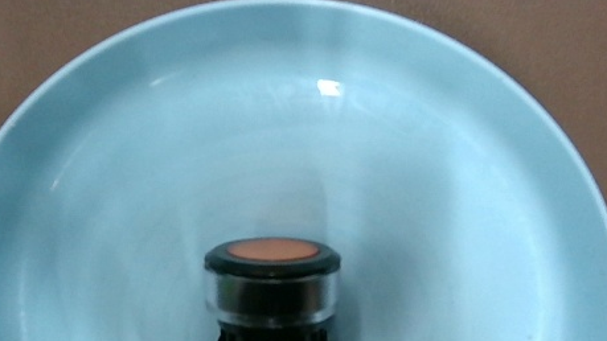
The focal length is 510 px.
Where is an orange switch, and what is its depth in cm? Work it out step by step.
Location: (273, 312)
Edge pixels: (208, 282), (336, 282)
Apparent size = 336 - 208 = 128 px
True size ~ 3.1 cm
Depth = focal length * true size / apparent size = 510 * 3.1 / 128 = 12.4 cm
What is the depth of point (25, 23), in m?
0.138
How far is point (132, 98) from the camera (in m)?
0.135
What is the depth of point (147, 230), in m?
0.148
